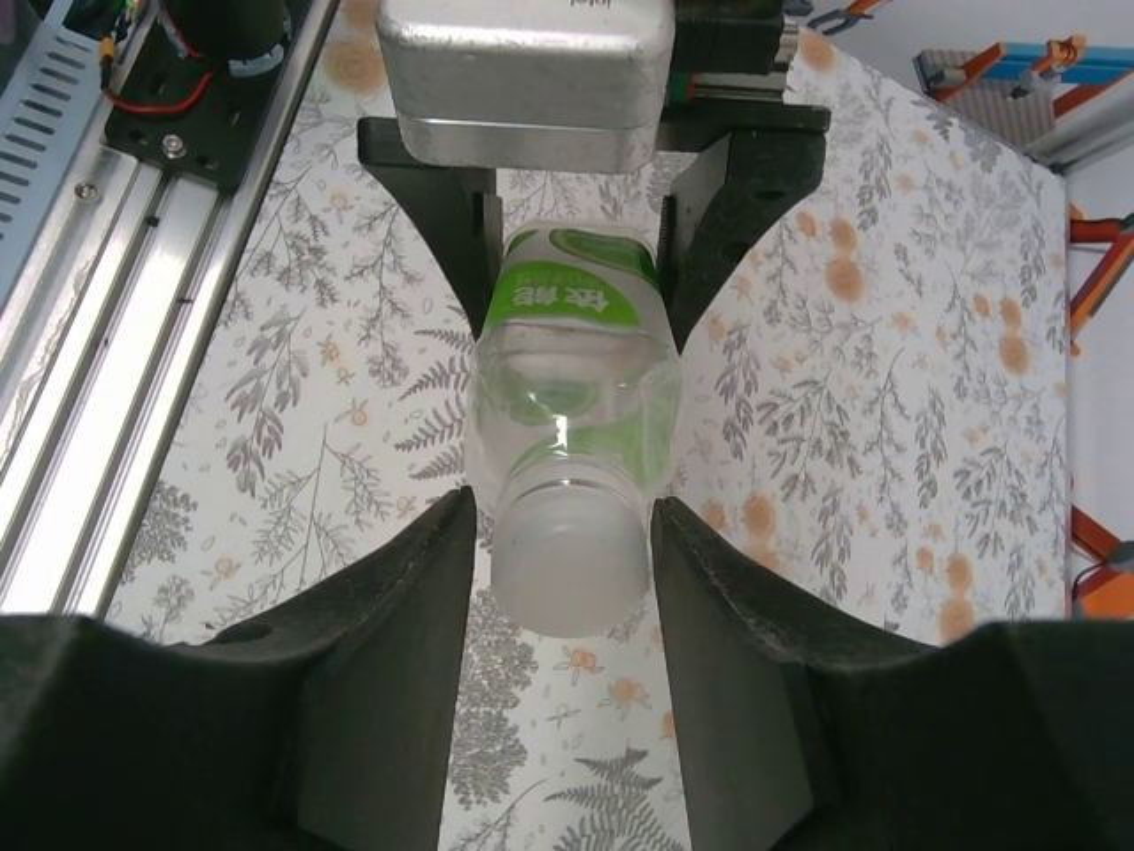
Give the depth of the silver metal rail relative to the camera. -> 0.368m
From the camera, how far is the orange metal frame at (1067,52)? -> 0.669m
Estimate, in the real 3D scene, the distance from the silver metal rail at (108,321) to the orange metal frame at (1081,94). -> 0.890m
